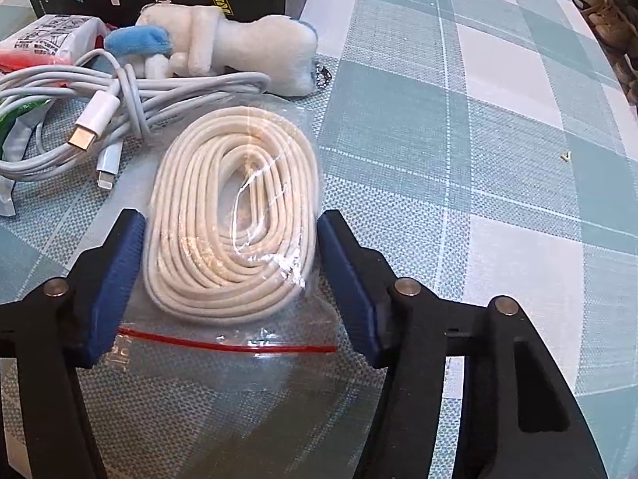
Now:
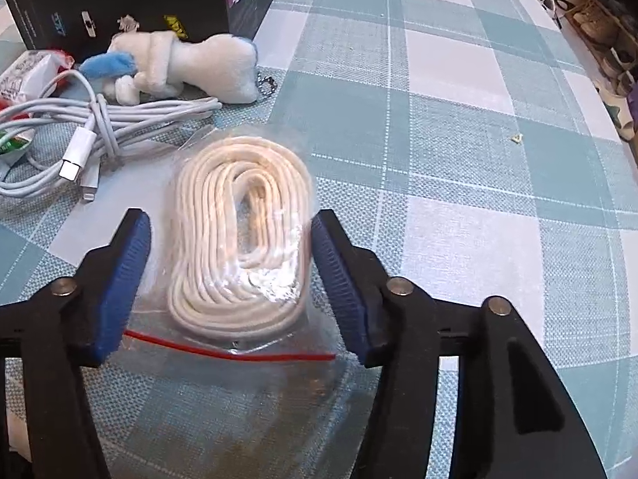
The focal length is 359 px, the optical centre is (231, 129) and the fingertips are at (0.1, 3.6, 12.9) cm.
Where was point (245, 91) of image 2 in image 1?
[301, 83]
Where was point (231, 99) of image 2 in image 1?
[285, 92]
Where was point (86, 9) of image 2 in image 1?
out of view
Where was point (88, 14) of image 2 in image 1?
out of view
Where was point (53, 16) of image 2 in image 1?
out of view
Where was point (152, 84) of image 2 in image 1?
[194, 70]
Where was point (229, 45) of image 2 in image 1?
[287, 29]
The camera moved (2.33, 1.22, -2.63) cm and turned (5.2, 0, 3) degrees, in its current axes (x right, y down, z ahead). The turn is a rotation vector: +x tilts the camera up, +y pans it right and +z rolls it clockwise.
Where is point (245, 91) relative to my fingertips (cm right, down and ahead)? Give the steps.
Same point in image 1: (301, 83)
Lens distortion: small
Corrected for the turn = (301, 83) rotated by (-5.2, 0, -3) degrees = (299, 112)
Disparity in x = 299 - 245 = 54 px
Pixels from centre = 299 - 231 = 68 px
Depth = (focal length × move right - pixels from centre × move ahead) / disparity = (359 × 2.33 - 68 × (-2.63)) / 54 = (836.47 - (-178.84)) / 54 = 1015.31 / 54 = 18.8 cm
Right of the camera = (x - centre x) × depth / focal length = (245 - 231) × 18.8 / 359 = 0.7 cm
Down from the camera = (y - centre y) × depth / focal length = (91 - 129) × 18.8 / 359 = -2.0 cm
Offset = (right, down, depth) - fingertips = (0.7, -2.0, 18.8) - (0.1, 3.6, 12.9) = (0.6, -5.6, 5.9) cm
If I closed now, would that point be between the fingertips? no
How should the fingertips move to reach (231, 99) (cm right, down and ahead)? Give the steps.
Same point in image 1: (285, 92)
Lens distortion: small
Corrected for the turn = (285, 92) rotated by (-5.2, 0, -3) degrees = (284, 122)
Disparity in x = 284 - 231 = 53 px
Pixels from centre = 284 - 231 = 53 px
Depth = (focal length × move right - pixels from centre × move ahead) / disparity = (359 × 2.33 - 53 × (-2.63)) / 53 = (836.47 - (-139.39)) / 53 = 975.86 / 53 = 18.4 cm
Right of the camera = (x - centre x) × depth / focal length = (231 - 231) × 18.4 / 359 = 0.0 cm
Down from the camera = (y - centre y) × depth / focal length = (99 - 129) × 18.4 / 359 = -1.5 cm
Offset = (right, down, depth) - fingertips = (0.0, -1.5, 18.4) - (0.1, 3.6, 12.9) = (-0.1, -5.1, 5.5) cm
If I closed now, would that point be between the fingertips? no
